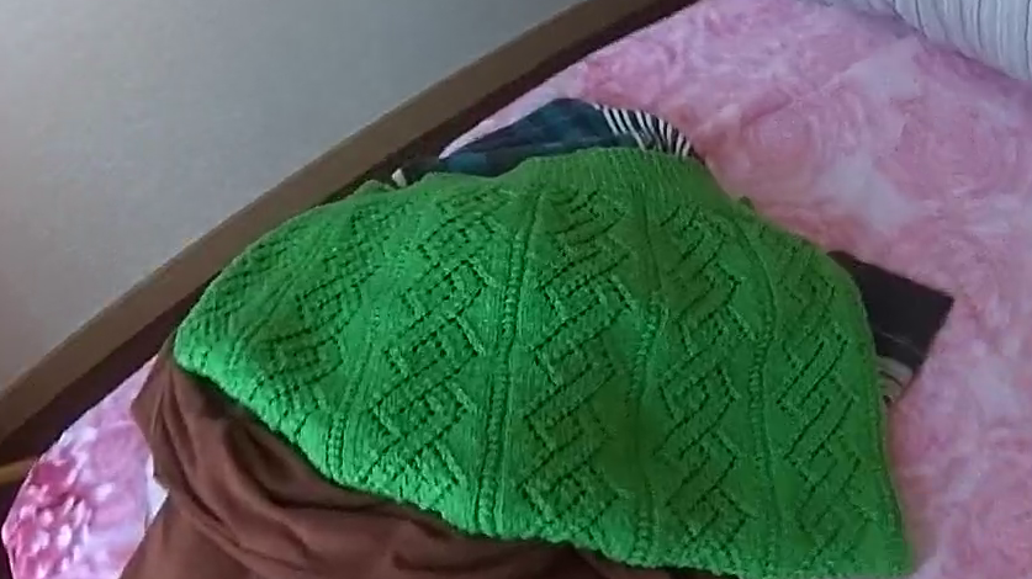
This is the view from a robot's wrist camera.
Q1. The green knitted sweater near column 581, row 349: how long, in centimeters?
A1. Probably 40.2 centimeters.

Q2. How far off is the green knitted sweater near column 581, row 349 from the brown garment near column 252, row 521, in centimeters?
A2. Best guess: 19.5 centimeters.

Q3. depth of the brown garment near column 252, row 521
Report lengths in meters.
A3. Approximately 0.462 meters.

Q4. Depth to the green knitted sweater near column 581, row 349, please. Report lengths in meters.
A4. 0.472 meters, roughly.

